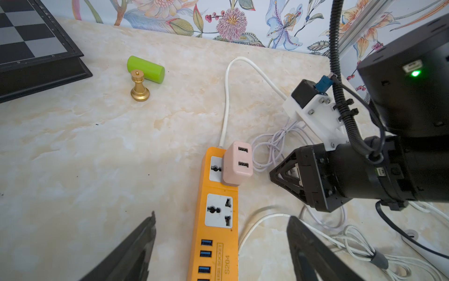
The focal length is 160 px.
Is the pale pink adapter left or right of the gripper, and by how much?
For the pale pink adapter: 16 millimetres right.
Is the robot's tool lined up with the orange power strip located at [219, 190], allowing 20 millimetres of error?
no
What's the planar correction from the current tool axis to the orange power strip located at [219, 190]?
It's 4 millimetres left and 56 millimetres down.
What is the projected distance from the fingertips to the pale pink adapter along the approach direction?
82 millimetres from the fingertips.
